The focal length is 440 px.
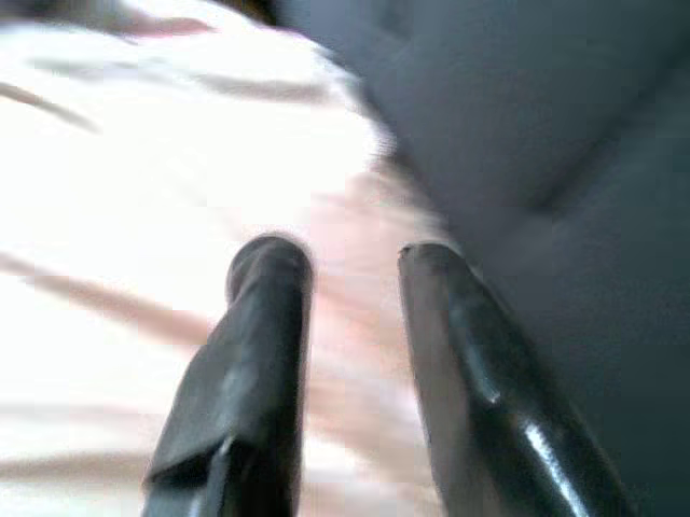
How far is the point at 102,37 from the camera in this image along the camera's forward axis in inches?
16.07

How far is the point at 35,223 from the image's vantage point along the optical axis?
0.852 feet

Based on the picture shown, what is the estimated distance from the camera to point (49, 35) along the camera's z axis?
15.63 inches

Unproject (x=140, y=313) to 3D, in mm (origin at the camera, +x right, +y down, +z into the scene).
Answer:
(-108, 31, 230)

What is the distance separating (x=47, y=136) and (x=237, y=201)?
0.499 ft

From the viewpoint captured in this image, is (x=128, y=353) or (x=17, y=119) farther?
(x=17, y=119)

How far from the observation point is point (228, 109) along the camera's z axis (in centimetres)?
36.8

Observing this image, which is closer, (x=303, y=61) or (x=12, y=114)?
(x=12, y=114)

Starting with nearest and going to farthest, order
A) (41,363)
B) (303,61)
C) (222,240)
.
(41,363)
(222,240)
(303,61)

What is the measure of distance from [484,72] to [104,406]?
33.2cm

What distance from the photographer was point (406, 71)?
41.4cm

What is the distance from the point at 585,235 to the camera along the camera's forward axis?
276 mm

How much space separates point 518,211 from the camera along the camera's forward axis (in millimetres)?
318

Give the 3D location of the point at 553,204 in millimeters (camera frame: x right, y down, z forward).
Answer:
(147, -36, 295)

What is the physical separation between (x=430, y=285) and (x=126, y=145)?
31.2cm

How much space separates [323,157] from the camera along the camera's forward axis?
359 millimetres

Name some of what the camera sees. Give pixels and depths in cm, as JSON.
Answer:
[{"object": "dark grey sofa", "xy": [539, 128], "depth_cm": 29.4}]

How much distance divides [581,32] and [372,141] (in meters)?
0.18
